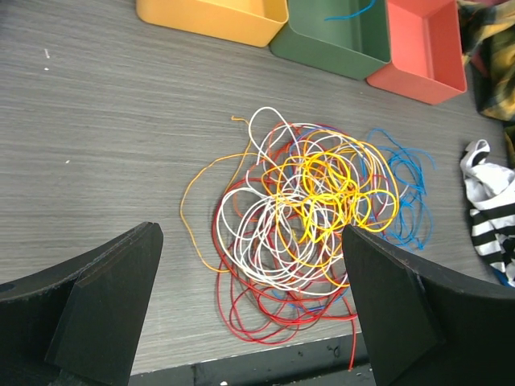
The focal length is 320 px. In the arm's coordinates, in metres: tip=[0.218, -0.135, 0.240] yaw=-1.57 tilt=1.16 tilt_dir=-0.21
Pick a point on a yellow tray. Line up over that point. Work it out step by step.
Yellow tray: pixel (249, 22)
Where the gripper would land: (165, 253)
Gap right in the image ≈ 0.074 m
Gap up in the image ≈ 0.283 m
Image right, in the arm's axes = (cos(yaw), sin(yaw)) = (cos(-1.57), sin(-1.57)) = (0.001, -1.000)
Image up, in the arm's axes = (-sin(yaw), cos(yaw)) = (1.000, 0.001)
Move = gap right · image right + gap up · image up = 0.074 · (0.001, -1.000) + 0.283 · (1.000, 0.001) = (0.283, -0.074) m
Target = tip + move = (0.218, -0.135) + (0.283, -0.074) = (0.501, -0.209) m
Length of the move = √(0.283² + (-0.074)²) = 0.293 m
Lined up before moving (within 0.02 m)? 0.293 ≥ 0.02, so no
